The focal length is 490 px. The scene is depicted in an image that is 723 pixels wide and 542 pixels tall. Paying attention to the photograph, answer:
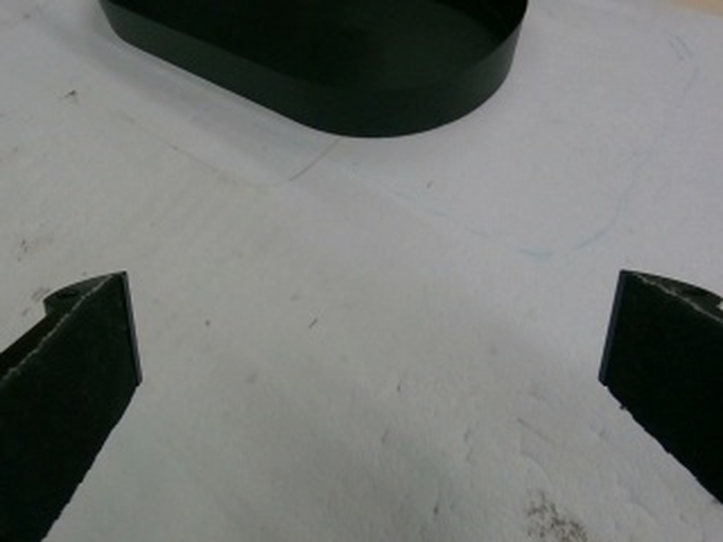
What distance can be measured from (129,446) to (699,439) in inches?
6.74

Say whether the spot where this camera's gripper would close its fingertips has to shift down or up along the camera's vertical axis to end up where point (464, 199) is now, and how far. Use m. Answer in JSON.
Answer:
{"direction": "up", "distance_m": 0.039}

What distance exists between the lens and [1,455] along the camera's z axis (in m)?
0.055

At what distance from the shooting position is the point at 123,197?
0.779ft

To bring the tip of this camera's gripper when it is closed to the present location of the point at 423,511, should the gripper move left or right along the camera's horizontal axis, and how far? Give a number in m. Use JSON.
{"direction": "right", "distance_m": 0.022}

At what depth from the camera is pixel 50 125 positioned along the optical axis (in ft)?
0.877

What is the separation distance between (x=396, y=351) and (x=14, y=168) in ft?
0.744

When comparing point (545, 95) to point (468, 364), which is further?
point (545, 95)

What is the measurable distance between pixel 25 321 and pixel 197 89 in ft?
0.525

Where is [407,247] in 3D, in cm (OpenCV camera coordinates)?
(2.0, -1.0, 21.8)

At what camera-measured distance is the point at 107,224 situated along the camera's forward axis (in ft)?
0.749

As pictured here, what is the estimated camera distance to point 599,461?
170 millimetres

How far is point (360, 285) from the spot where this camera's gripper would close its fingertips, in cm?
9.6

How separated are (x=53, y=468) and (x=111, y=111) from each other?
10.25 inches

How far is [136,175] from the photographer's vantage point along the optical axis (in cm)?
24.6

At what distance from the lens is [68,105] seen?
10.87 inches

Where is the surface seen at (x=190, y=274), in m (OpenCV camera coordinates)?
(-0.077, 0.002, 0.214)

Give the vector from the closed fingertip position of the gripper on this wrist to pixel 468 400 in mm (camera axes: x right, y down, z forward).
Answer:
(40, 41, 69)

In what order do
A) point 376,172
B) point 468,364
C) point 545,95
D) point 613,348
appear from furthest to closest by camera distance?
point 545,95 > point 376,172 > point 468,364 > point 613,348

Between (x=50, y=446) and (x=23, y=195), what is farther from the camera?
(x=23, y=195)

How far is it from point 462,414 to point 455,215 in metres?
0.090

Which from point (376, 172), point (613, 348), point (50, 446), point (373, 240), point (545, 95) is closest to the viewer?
point (50, 446)

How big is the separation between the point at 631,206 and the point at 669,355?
165mm

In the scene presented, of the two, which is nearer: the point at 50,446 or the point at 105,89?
the point at 50,446

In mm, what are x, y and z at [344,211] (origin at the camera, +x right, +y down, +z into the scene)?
(-8, -28, 230)

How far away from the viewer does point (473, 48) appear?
0.937ft

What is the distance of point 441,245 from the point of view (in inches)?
8.59
